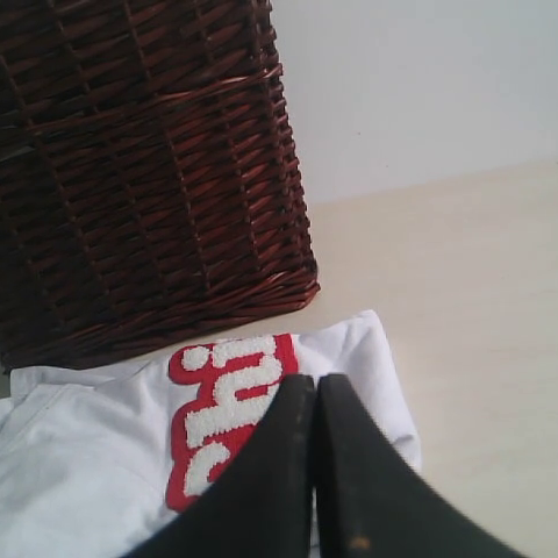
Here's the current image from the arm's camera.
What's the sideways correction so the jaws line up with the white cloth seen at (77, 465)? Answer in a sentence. The off-center distance of the white cloth seen at (77, 465) from the gripper centerline is 141 mm left.
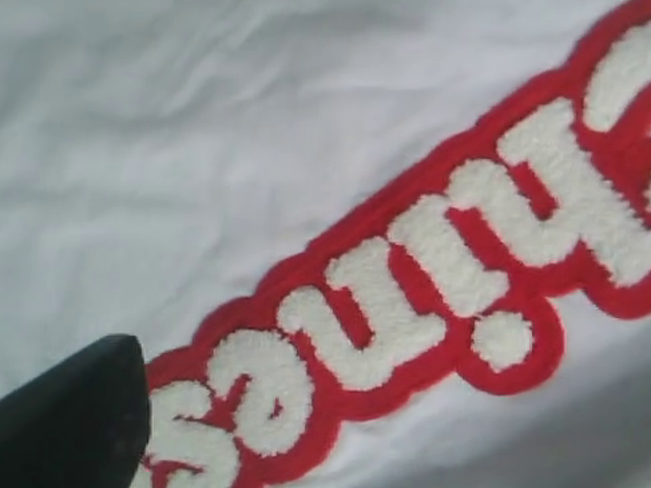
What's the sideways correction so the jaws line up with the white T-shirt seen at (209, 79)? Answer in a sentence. The off-center distance of the white T-shirt seen at (209, 79) from the gripper centerline is 74 mm left.
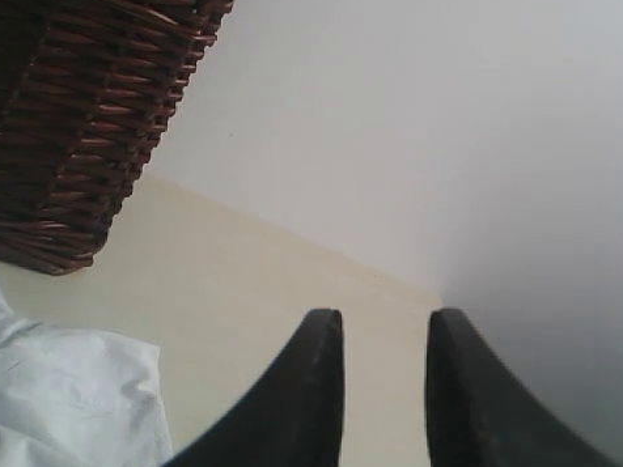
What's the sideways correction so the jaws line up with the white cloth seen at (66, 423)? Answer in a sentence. The off-center distance of the white cloth seen at (66, 423) from the gripper centerline is 172 mm left.
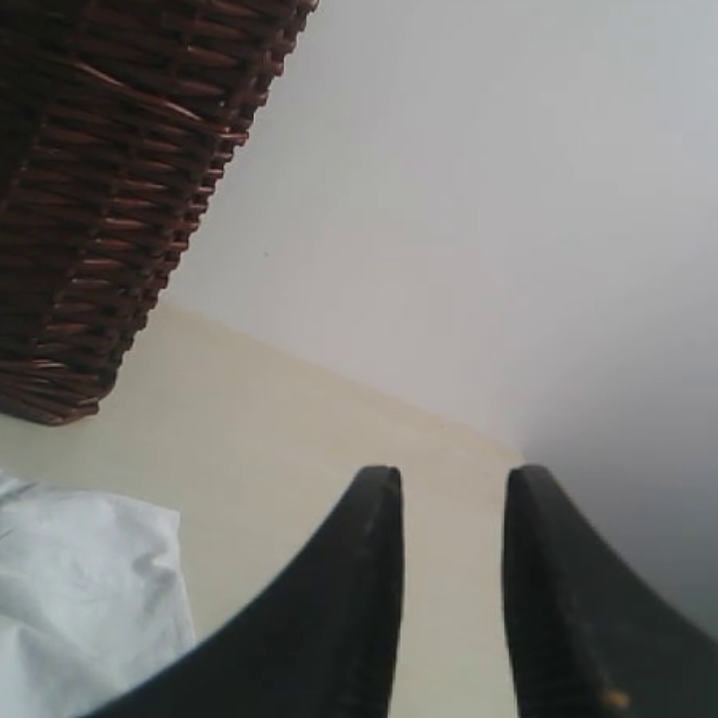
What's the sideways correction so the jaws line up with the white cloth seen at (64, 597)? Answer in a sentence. The off-center distance of the white cloth seen at (64, 597) from the gripper centerline is 176 mm left.
